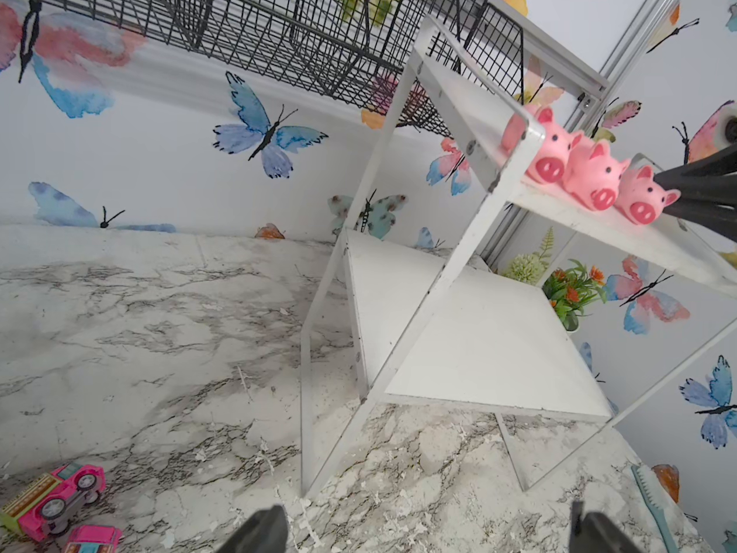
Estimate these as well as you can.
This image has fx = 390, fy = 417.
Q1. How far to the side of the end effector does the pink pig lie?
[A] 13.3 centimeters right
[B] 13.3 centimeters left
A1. A

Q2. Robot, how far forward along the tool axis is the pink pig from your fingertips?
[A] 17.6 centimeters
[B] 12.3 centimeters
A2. A

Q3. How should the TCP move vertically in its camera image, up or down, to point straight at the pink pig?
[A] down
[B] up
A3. B

